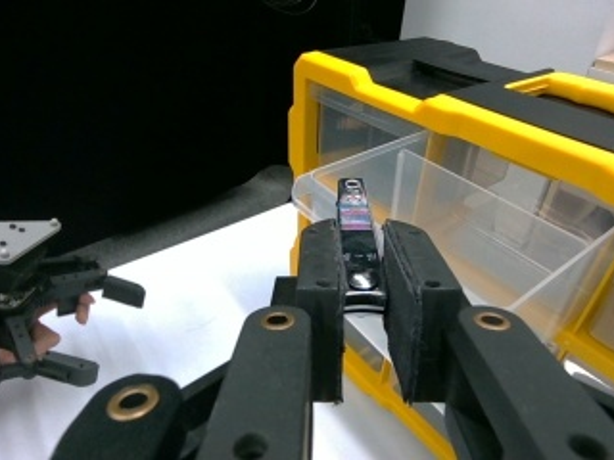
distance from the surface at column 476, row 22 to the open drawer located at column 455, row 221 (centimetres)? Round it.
144 centimetres.
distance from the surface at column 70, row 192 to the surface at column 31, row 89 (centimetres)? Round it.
32 centimetres.
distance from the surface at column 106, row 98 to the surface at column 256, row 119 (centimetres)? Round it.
53 centimetres.
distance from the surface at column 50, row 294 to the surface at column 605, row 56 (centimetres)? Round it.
151 centimetres.
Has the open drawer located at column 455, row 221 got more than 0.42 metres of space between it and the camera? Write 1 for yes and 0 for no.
0
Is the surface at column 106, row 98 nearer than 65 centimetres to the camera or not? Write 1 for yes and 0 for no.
0
